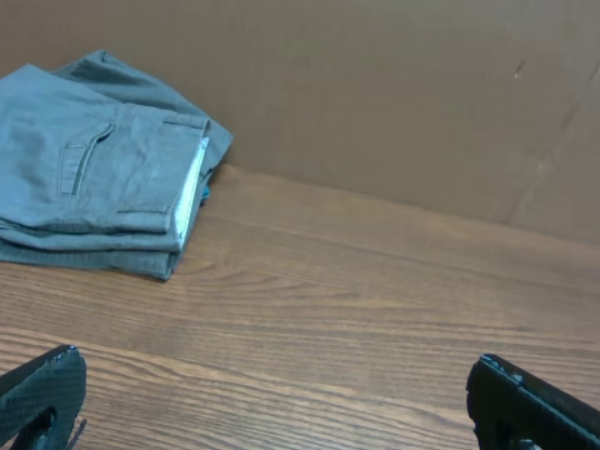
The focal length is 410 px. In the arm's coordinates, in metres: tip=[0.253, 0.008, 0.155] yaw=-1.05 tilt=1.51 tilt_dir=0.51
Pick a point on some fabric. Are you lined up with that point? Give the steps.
Fabric: pixel (58, 179)
Where the gripper would land if lowered straight down: below the picture
Gap right in the picture ≈ -0.189 m
Gap up in the picture ≈ 0.282 m
Picture right, in the arm's axes = (cos(yaw), sin(yaw)) = (cos(-1.05), sin(-1.05)) = (0.498, -0.867)
Picture up, in the arm's axes = (-sin(yaw), cos(yaw)) = (0.867, 0.498)
Move = gap right × picture right + gap up × picture up = -0.189 × (0.498, -0.867) + 0.282 × (0.867, 0.498) = (0.150, 0.304) m
New position = tip + move = (0.253, 0.008) + (0.150, 0.304) = (0.403, 0.312) m
Length of the move = √(0.150² + 0.304²) = 0.339 m
Lined up (within 0.02 m)? 0.339 ≥ 0.02, so no
